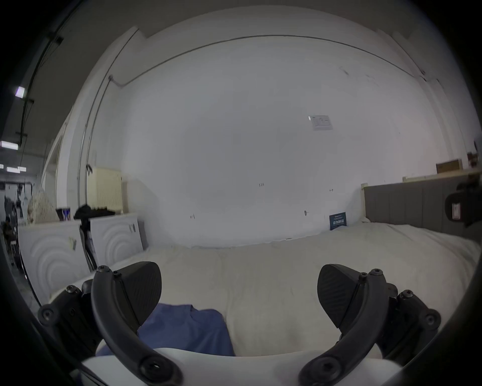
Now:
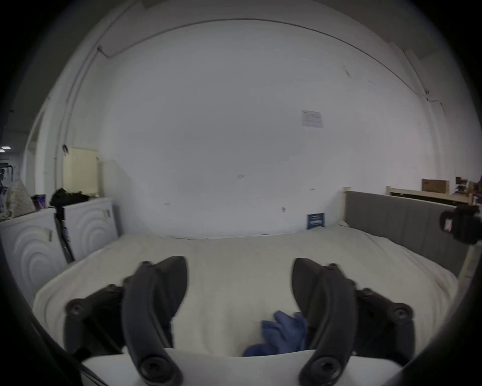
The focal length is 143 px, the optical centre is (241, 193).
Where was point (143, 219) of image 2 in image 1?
[169, 232]
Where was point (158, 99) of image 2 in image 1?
[176, 120]
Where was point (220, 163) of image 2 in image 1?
[240, 174]
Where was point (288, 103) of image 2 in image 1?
[297, 111]
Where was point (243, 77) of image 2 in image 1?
[252, 91]
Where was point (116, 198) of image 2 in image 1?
[141, 214]
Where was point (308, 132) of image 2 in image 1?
[319, 136]
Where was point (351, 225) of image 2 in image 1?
[372, 220]
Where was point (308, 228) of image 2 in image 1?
[331, 228]
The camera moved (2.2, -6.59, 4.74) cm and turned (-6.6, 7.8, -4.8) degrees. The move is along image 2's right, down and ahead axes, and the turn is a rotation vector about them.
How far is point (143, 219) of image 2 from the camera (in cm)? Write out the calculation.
In image 1: (169, 232)
Lens distortion: too large to triangulate
Depth ≈ 114.0 cm
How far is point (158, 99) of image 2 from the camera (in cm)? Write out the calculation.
In image 1: (176, 120)
Lens distortion: too large to triangulate
Depth ≈ 102.8 cm
